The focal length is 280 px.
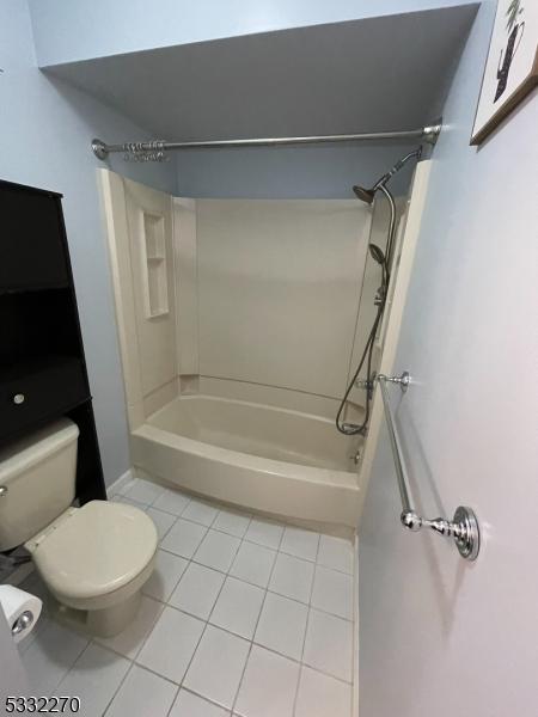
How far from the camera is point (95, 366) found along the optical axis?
159 cm

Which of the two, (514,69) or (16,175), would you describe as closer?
(514,69)

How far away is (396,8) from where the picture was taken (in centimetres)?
82

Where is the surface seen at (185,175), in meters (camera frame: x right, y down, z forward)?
(-0.63, -1.39, 2.15)

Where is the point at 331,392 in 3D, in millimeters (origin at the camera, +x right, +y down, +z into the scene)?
(475, 258, 2156)

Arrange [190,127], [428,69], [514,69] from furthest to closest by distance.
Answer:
[190,127]
[428,69]
[514,69]

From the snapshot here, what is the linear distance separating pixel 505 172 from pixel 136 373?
1.91 m

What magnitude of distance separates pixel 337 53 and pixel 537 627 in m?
1.49

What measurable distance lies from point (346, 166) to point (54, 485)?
2.39 meters

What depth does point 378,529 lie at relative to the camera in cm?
113

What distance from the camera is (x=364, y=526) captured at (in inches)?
56.4

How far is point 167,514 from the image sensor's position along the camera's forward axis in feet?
5.73

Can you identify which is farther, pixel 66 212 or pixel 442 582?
pixel 66 212

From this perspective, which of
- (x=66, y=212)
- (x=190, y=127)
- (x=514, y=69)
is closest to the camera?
(x=514, y=69)

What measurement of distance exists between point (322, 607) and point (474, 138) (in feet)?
5.93

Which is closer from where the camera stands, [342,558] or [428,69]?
[428,69]

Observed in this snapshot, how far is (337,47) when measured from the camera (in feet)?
3.12

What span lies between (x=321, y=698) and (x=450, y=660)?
0.97 m

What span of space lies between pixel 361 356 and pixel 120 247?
1.65m

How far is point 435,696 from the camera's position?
487 millimetres

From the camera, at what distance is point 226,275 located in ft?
6.99

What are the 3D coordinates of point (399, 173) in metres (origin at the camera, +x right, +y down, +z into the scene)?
(0.82, -1.16, 1.79)

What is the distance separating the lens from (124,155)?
1.56m
